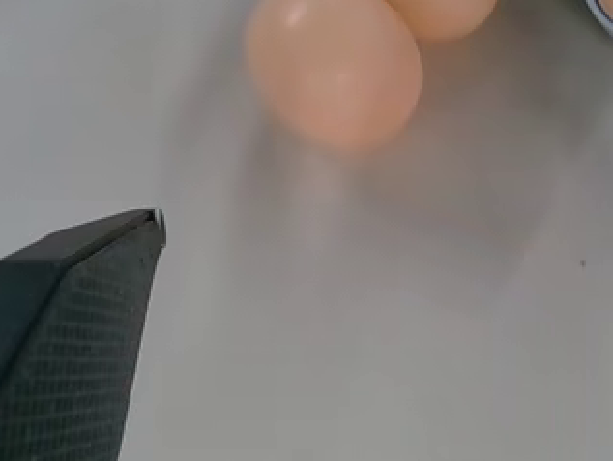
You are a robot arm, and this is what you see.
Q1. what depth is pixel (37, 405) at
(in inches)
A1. 2.7

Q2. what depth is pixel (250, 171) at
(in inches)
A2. 7.8

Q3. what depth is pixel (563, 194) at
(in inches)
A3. 7.1

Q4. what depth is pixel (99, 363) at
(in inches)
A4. 3.3

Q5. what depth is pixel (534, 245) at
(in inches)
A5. 6.9

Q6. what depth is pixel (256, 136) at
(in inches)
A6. 8.0

